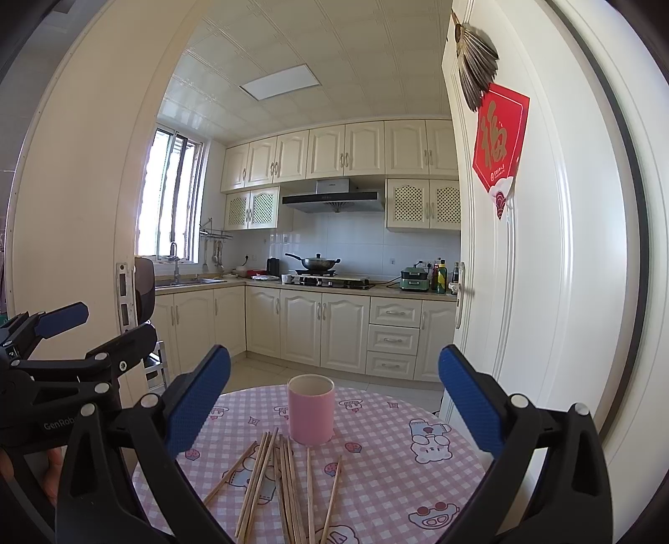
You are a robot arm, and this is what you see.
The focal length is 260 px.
Which is at a greater distance from the camera, the pink cup located at column 310, row 409 or the spot at column 166, row 252? Tell me briefly.
Answer: The spot at column 166, row 252, I'd say.
What distance separates the spot at column 440, row 170 from the camera? Roughly is fine. Tell me briefly.
Answer: The depth is 1.9 metres.
State how much farther from the camera the spot at column 290, row 243 is than the spot at column 394, row 187. Roughly is fine. Tell me briefly.
Answer: 0.7 metres farther.
what's the real distance the pink cup located at column 310, row 409 to the spot at column 440, row 170
Roughly is fine. Tell me briefly.
Answer: Roughly 2.1 metres.
